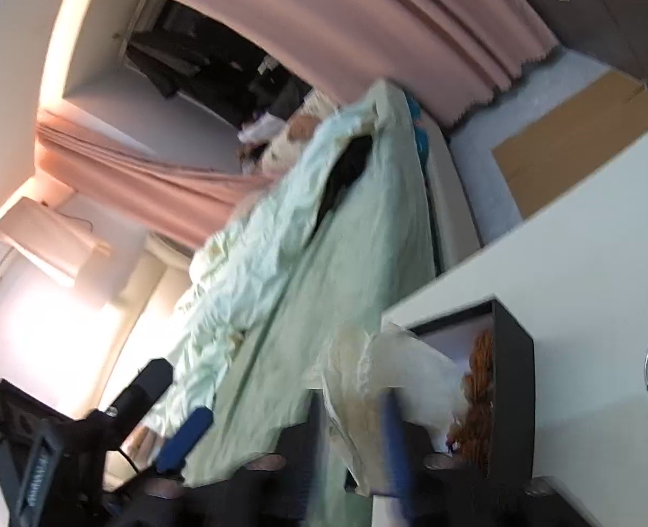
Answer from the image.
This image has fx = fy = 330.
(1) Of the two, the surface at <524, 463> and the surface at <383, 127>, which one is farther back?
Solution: Between the surface at <524, 463> and the surface at <383, 127>, the greater distance from the camera belongs to the surface at <383, 127>.
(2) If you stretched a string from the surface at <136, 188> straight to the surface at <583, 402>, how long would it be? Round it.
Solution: The estimated distance from the surface at <583, 402> to the surface at <136, 188> is 2.39 metres.
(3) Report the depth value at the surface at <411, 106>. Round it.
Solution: Relative to the camera, the surface at <411, 106> sits at a depth of 1.19 metres.
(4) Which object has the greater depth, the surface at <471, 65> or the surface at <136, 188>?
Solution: For the surface at <471, 65> versus the surface at <136, 188>, the deeper object is the surface at <136, 188>.
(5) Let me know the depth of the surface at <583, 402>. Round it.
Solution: The camera is separated from the surface at <583, 402> by 0.13 metres.
